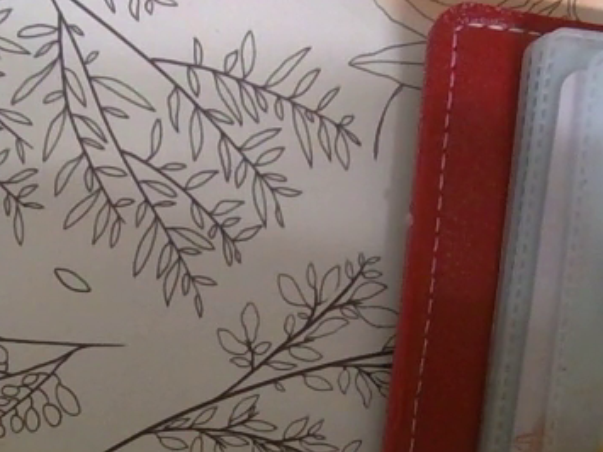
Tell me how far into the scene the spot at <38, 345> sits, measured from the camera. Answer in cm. 9.4 centimeters
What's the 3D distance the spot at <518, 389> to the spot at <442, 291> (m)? 0.017 meters
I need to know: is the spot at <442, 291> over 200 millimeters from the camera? no
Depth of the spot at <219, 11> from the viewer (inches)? 3.9 inches
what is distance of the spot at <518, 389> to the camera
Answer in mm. 96 millimeters
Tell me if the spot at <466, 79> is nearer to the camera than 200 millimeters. yes
